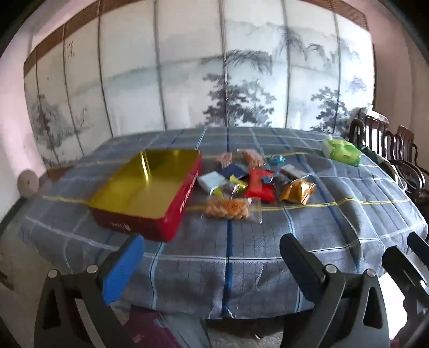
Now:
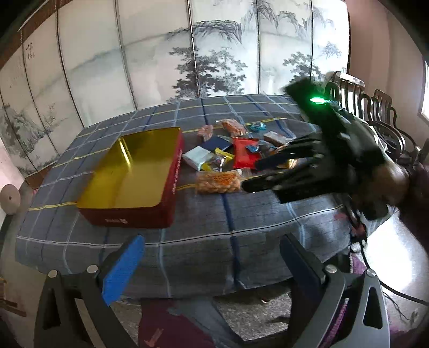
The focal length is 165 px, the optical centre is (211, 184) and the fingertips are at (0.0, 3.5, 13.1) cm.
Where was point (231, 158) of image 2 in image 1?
[243, 187]
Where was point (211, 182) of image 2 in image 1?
[219, 207]
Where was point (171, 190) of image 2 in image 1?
[178, 208]
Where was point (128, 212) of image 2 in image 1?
[133, 220]
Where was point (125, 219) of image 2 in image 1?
[129, 226]
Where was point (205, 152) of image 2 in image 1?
[219, 178]
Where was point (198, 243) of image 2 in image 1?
[193, 262]
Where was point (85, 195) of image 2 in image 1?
[98, 197]
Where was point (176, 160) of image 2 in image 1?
[190, 181]
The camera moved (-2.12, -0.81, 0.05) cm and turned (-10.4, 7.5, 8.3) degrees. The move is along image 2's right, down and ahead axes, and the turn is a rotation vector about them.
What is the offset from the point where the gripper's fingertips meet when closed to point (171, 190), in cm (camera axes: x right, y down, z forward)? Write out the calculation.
In image 1: (178, 208)
Lens distortion: small
With the camera's turn undone = (178, 208) rotated by (10.4, -7.5, -8.3) degrees = (157, 184)
Disparity in x = 157 - 171 = -14 px
Pixels from centre = 157 - 211 = -54 px
Depth = (focal length · move right - pixels from centre · move ahead) / disparity = (165 · (-2.12) - (-54) · 0.05) / (-14) = (-349.8 - (-2.7)) / (-14) = -347.1 / (-14) = 24.8 cm
Right of the camera ≈ -6.2 cm
Down from the camera ≈ 0.8 cm
Offset = (right, down, depth) - fingertips = (-6.2, 0.8, 24.8) - (0.0, 3.5, 13.1) = (-6.2, -2.7, 11.7) cm
Would closing now pinch that exact spot? no
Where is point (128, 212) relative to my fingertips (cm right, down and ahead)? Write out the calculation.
In image 1: (133, 220)
Lens distortion: large, but it has little effect on this depth
With the camera's turn undone = (133, 220) rotated by (10.4, -7.5, -8.3) degrees = (112, 204)
Disparity in x = 112 - 128 = -16 px
Pixels from centre = 112 - 211 = -99 px
Depth = (focal length · move right - pixels from centre · move ahead) / disparity = (165 · (-2.12) - (-99) · 0.05) / (-16) = (-349.8 - (-4.95)) / (-16) = -344.85 / (-16) = 21.6 cm
Right of the camera ≈ -12.0 cm
Down from the camera ≈ 4.0 cm
Offset = (right, down, depth) - fingertips = (-12.0, 4.0, 21.6) - (0.0, 3.5, 13.1) = (-12.0, 0.5, 8.5) cm
Would closing now pinch that exact spot? no
